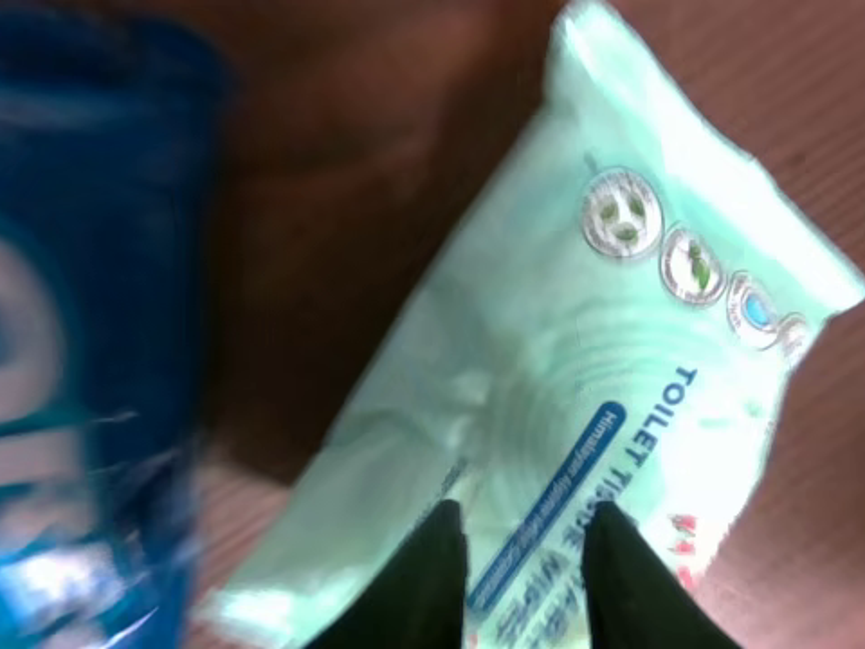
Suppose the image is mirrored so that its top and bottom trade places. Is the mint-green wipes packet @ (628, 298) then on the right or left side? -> right
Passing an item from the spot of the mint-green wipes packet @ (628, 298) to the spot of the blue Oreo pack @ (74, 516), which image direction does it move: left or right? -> left
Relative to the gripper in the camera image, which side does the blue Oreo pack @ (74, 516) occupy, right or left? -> left
